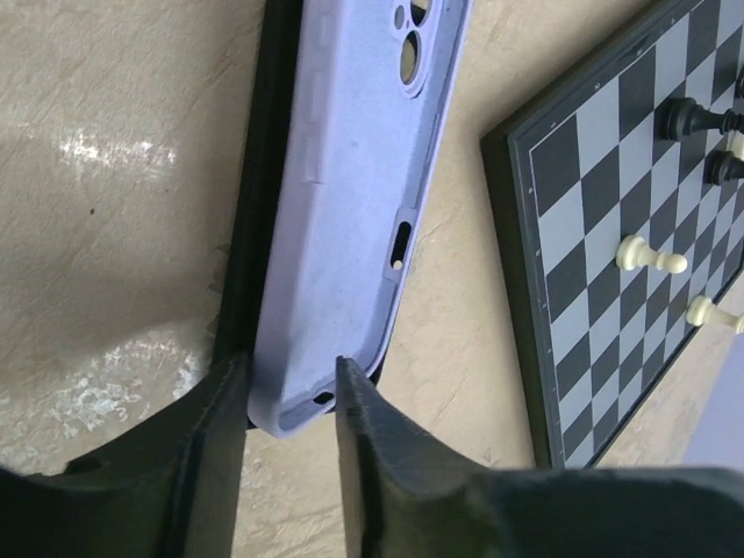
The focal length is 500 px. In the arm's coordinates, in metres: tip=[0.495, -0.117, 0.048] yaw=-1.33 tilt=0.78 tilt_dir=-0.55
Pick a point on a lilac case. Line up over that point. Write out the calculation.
Lilac case: at (366, 121)
Going straight down, the gripper lands at: (285, 361)
Offset right in the picture ~ 0.030 m
Offset up in the picture ~ 0.069 m
Picture right, in the arm's axes = (cos(yaw), sin(yaw)) = (cos(-1.33), sin(-1.33)) = (0.238, -0.971)
Picture up, in the arm's axes = (-sin(yaw), cos(yaw)) = (0.971, 0.238)
Move = offset right * picture right + offset up * picture up = 0.030 * (0.238, -0.971) + 0.069 * (0.971, 0.238) = (0.074, -0.013) m
Target = tip + move = (0.495, -0.117) + (0.074, -0.013) = (0.569, -0.130) m
Length of the move = sqrt(0.074**2 + (-0.013)**2) = 0.075 m
Already lined up (within 0.02 m)? 0.075 >= 0.02, so no
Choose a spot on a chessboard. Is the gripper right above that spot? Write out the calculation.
Chessboard: at (595, 183)
Going straight down, the gripper lands at: (285, 361)
Offset right in the picture ~ 0.191 m
Offset up in the picture ~ 0.041 m
Picture right, in the arm's axes = (cos(yaw), sin(yaw)) = (cos(-1.33), sin(-1.33)) = (0.238, -0.971)
Picture up, in the arm's axes = (-sin(yaw), cos(yaw)) = (0.971, 0.238)
Move = offset right * picture right + offset up * picture up = 0.191 * (0.238, -0.971) + 0.041 * (0.971, 0.238) = (0.085, -0.176) m
Target = tip + move = (0.495, -0.117) + (0.085, -0.176) = (0.580, -0.293) m
Length of the move = sqrt(0.085**2 + (-0.176)**2) = 0.195 m
Lined up (within 0.02 m)? 0.195 >= 0.02, so no
